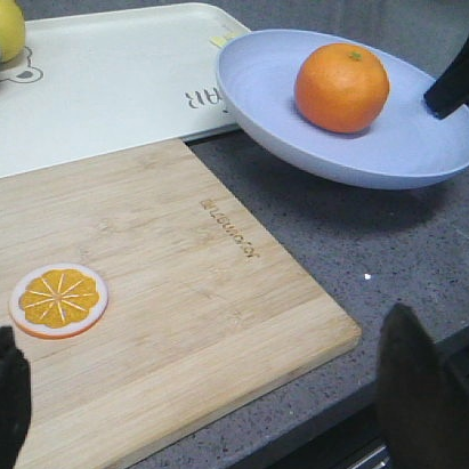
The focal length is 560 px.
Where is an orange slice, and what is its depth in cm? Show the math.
Pixel: (58, 301)
Opposite edges: (9, 300), (106, 300)
Size in pixels = 106 - 9 = 97 px
Actual size ≈ 5.6 cm
Distance from the camera = focal length × actual size / size in pixels = 560 × 5.6 / 97 = 32.3 cm
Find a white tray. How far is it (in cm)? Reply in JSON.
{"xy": [111, 80], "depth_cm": 56.8}
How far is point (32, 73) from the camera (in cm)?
56.1
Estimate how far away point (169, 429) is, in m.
0.291
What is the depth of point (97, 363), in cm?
31.3
